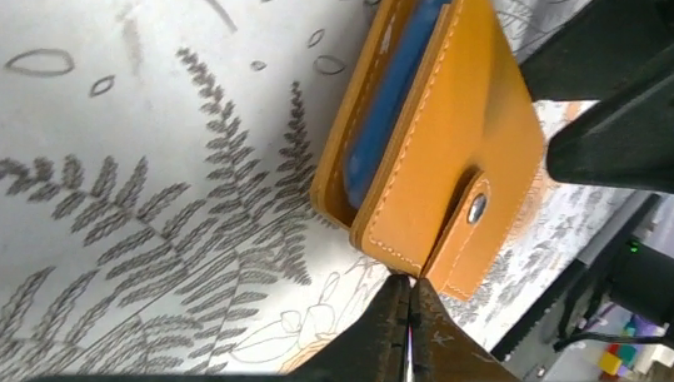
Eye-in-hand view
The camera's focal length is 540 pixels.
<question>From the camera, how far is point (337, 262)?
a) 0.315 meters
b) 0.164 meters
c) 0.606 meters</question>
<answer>b</answer>
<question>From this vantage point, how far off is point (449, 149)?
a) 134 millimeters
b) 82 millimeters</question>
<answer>a</answer>
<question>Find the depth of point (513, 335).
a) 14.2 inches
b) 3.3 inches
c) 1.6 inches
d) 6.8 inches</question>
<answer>a</answer>
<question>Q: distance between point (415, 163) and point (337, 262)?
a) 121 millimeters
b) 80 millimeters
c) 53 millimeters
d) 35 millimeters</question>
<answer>c</answer>
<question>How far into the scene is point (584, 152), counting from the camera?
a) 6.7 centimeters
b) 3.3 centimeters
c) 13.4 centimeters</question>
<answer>c</answer>
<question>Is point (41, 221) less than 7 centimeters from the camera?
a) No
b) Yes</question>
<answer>a</answer>
